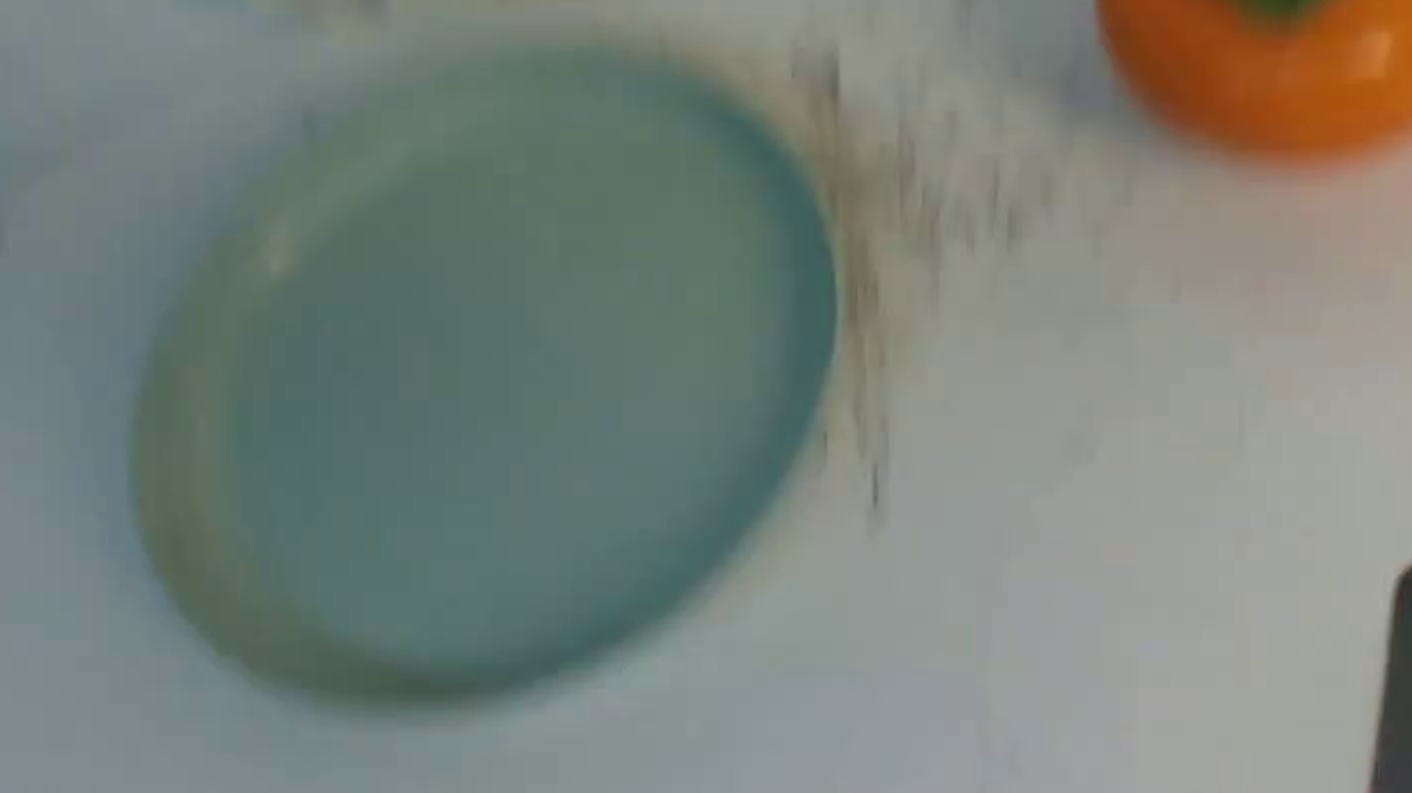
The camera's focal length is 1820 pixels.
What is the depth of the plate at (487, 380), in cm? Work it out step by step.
Actual size: about 17.8 cm
Edges: (222, 649), (755, 117)
Size in the image = sqrt((755 - 222)^2 + (649 - 117)^2) = 753 px
Distance = focal length * actual size / size in the image = 1820 * 17.8 / 753 = 43.0 cm
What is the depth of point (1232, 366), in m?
0.411
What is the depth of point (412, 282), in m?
0.472
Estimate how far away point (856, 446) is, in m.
0.436
